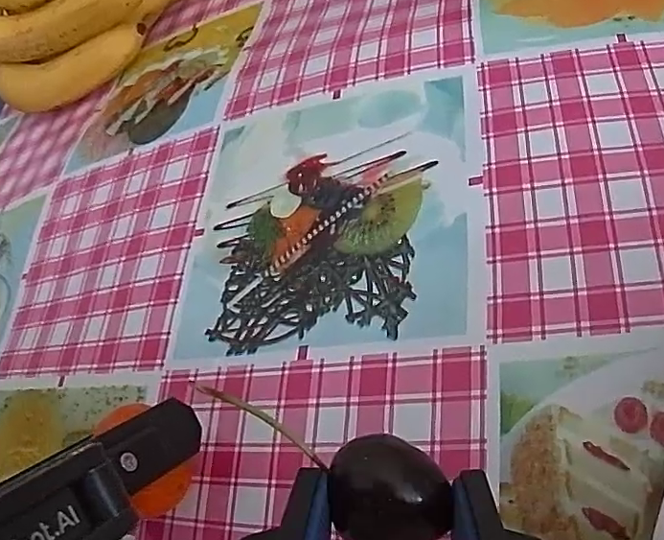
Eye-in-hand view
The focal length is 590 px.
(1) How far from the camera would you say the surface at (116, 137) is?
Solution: Close to 324 millimetres.
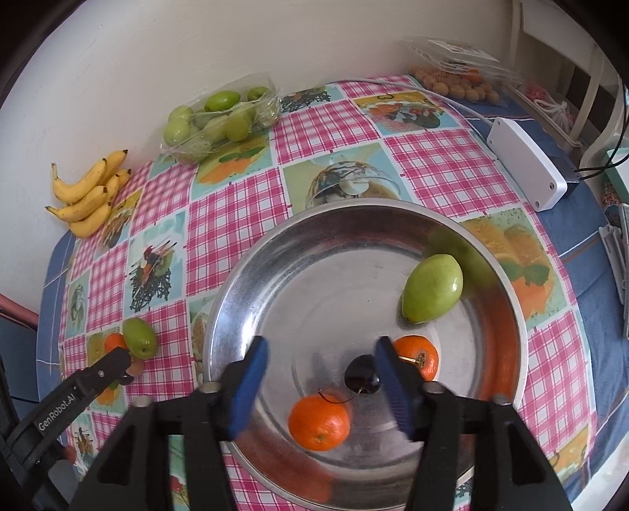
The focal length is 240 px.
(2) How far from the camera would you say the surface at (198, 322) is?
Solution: Close to 208 millimetres.
